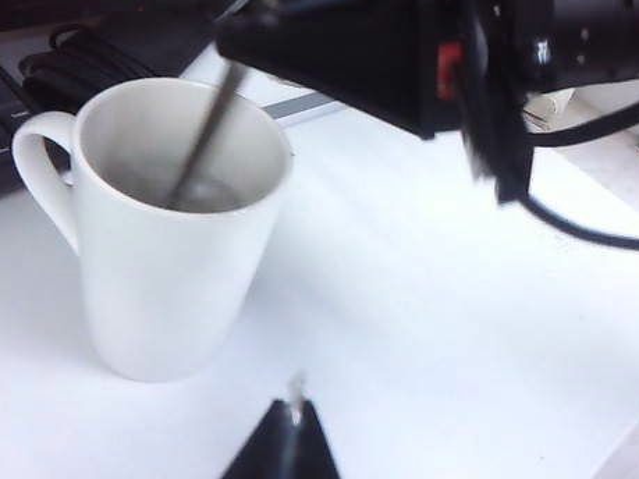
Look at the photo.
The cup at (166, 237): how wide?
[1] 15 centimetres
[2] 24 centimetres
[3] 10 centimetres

3

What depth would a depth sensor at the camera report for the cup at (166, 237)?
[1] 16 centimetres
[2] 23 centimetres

2

